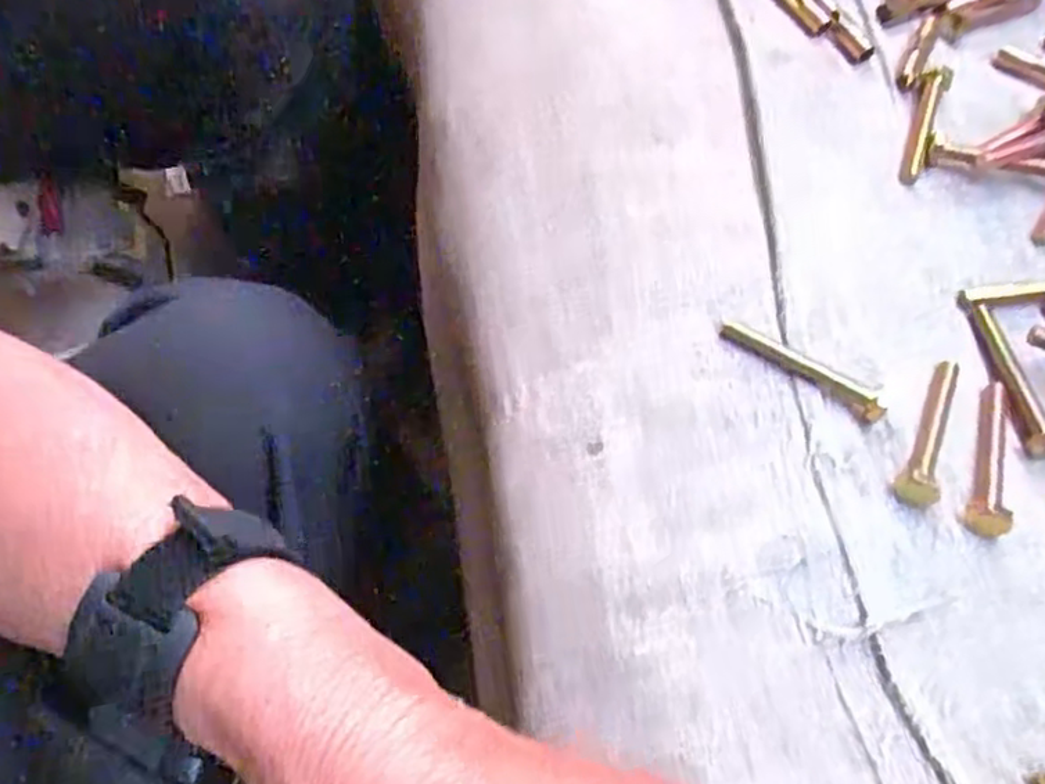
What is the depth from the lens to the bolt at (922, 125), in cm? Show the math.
Opposite edges: (938, 67), (904, 184)
Physical size across the line of sight ≈ 5.6 cm
Apparent size = sqrt((938 - 904)^2 + (184 - 67)^2) = 122 px
Focal length ≈ 840 px
Depth = focal length * physical size / apparent size = 840 * 5.6 / 122 = 38.6 cm
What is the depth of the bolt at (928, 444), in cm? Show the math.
Opposite edges: (958, 364), (906, 505)
Physical size across the line of sight ≈ 5.4 cm
Apparent size = sqrt((958 - 906)^2 + (505 - 364)^2) = 150 px
Depth = focal length * physical size / apparent size = 840 * 5.4 / 150 = 30.2 cm
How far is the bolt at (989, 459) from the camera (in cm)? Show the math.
Opposite edges: (989, 382), (988, 538)
Physical size across the line of sight ≈ 5.6 cm
Apparent size = sqrt((989 - 988)^2 + (538 - 382)^2) = 156 px
Depth = focal length * physical size / apparent size = 840 * 5.6 / 156 = 30.2 cm
